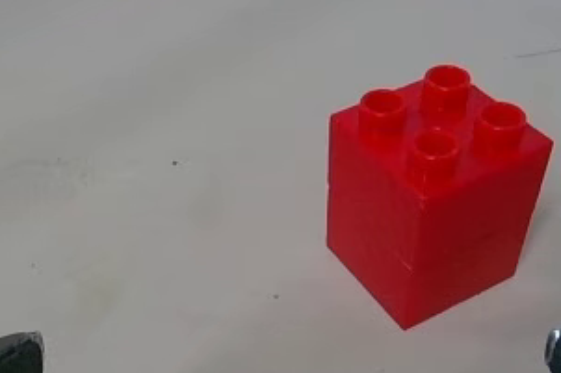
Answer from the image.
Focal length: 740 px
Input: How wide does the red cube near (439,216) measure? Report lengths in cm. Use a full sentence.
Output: In reality, the red cube near (439,216) is 4.8 cm wide.
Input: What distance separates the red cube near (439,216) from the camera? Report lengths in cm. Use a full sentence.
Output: The red cube near (439,216) has a depth from the camera of 13.0 cm.
